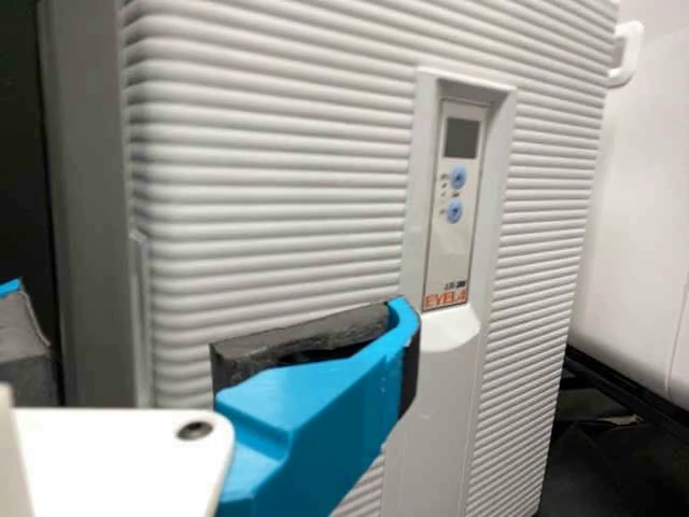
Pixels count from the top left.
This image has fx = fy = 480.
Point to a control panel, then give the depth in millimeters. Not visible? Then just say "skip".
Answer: (439,269), 269 millimetres
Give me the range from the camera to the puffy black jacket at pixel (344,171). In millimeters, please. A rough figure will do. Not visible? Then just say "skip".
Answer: skip
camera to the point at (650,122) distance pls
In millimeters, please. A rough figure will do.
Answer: 350
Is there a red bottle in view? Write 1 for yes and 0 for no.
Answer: 0
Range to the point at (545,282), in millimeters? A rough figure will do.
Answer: 336
